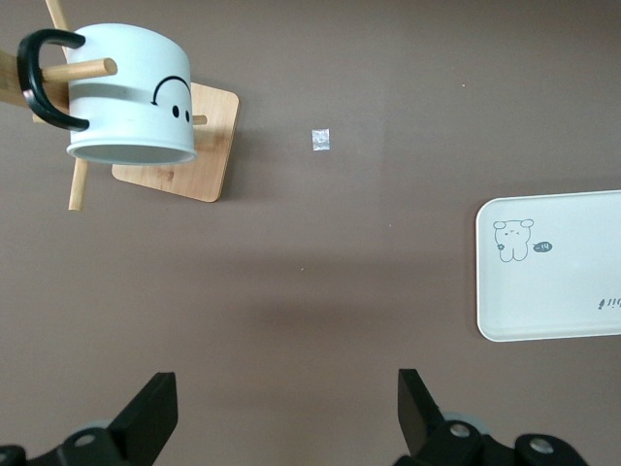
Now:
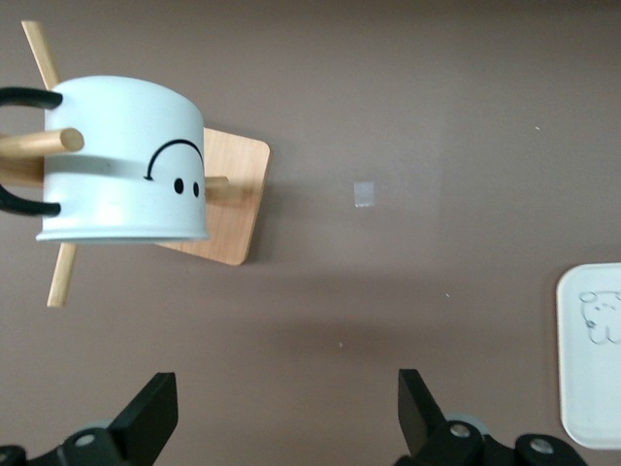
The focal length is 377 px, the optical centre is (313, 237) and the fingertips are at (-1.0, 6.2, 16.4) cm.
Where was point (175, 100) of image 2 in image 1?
[171, 46]
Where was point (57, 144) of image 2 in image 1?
[101, 68]
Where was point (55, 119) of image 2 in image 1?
[80, 56]
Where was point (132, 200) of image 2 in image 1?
[143, 118]
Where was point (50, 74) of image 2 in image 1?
[62, 25]
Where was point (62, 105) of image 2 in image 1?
[85, 45]
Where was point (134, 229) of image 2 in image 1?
[145, 140]
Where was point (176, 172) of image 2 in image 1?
[173, 101]
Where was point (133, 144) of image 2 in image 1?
[141, 77]
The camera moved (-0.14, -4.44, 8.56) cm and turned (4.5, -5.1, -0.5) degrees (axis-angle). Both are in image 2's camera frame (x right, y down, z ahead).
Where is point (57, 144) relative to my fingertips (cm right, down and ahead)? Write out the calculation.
Match in image 1: (101, 68)
Lens distortion: small
Corrected for the turn = (101, 68) rotated by (-4.5, 5.1, 0.5) degrees = (150, 107)
Parallax in x = 150 - 57 = 93 px
Pixels from centre = 150 - 313 = -163 px
Depth = (focal length * move right - pixels from centre * move ahead) / parallax = (377 * (-0.14) - (-163) * 8.56) / 93 = (-52.78 - (-1395.28)) / 93 = 1342.5 / 93 = 14.4 cm
Right of the camera ≈ -9.9 cm
Down from the camera ≈ -3.6 cm
Offset = (right, down, depth) - fingertips = (-9.9, -3.6, 14.4) - (-1.0, 6.2, 16.4) = (-8.9, -9.8, -2.0) cm
Is that point where the fingertips would close? no
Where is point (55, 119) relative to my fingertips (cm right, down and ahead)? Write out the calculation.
Match in image 1: (80, 56)
Lens distortion: small
Corrected for the turn = (80, 56) rotated by (-4.5, 5.1, 0.5) degrees = (132, 97)
Parallax in x = 132 - 55 = 77 px
Pixels from centre = 132 - 313 = -181 px
Depth = (focal length * move right - pixels from centre * move ahead) / parallax = (377 * (-0.14) - (-181) * 8.56) / 77 = (-52.78 - (-1549.36)) / 77 = 1496.58 / 77 = 19.4 cm
Right of the camera ≈ -13.4 cm
Down from the camera ≈ -6.2 cm
Offset = (right, down, depth) - fingertips = (-13.4, -6.2, 19.4) - (-1.0, 6.2, 16.4) = (-12.4, -12.4, 3.0) cm
Is that point where the fingertips would close? no
